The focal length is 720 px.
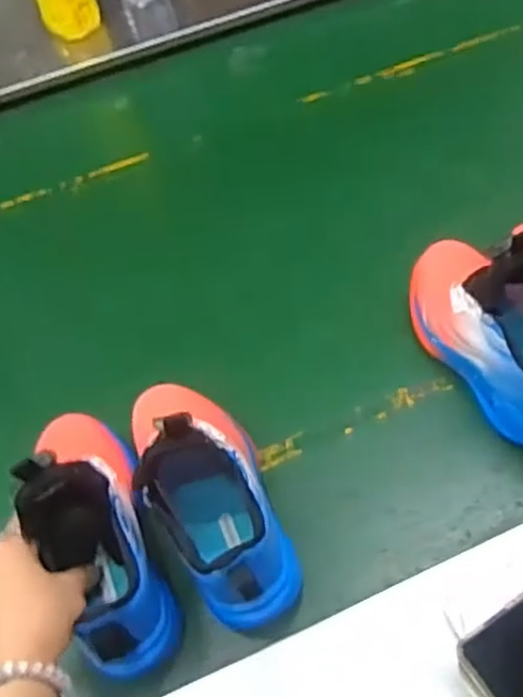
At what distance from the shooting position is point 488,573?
49.7 cm

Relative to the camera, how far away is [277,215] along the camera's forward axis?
1.11 meters

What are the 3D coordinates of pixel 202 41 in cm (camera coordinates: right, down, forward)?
(-6.7, -39.1, 105.7)

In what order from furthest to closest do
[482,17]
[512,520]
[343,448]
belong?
[482,17] > [343,448] > [512,520]

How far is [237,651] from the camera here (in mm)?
529

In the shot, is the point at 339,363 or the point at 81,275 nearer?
the point at 81,275

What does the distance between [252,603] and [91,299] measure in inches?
24.05

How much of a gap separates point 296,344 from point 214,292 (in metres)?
0.14

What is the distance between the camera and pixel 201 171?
108.1 cm

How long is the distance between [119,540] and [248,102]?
0.73 m

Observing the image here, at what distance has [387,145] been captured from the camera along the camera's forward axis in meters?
1.08

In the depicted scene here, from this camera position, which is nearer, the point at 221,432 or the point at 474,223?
the point at 221,432

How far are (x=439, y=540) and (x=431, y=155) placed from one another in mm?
676

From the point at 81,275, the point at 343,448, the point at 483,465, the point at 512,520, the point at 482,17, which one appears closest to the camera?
the point at 512,520

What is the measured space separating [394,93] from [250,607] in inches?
31.42

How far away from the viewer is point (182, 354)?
42.31 inches

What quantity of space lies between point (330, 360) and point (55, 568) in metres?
0.67

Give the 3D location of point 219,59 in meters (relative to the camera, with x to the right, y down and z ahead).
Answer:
(-0.045, -0.371, 1.058)

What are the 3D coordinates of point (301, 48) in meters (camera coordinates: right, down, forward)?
(0.064, -0.398, 1.073)

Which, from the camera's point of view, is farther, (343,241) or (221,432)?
(343,241)

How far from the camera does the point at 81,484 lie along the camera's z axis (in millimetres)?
524

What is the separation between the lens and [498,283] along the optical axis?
57.1 cm

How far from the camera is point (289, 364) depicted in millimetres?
1118
